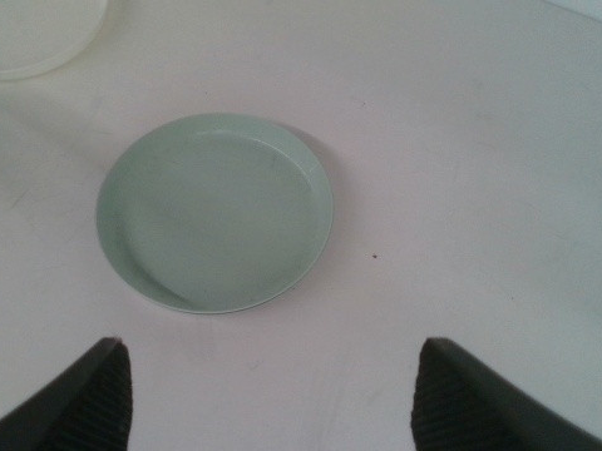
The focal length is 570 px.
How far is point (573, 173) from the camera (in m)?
0.448
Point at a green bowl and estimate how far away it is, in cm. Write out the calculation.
Location: (216, 214)
Edges: (97, 213), (332, 213)
Apparent size = 332 - 97 = 235 px
Real size ~ 18.2 cm
Depth = focal length * real size / apparent size = 570 * 18.2 / 235 = 44.1 cm
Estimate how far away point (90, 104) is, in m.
0.530
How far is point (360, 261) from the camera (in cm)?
42.5
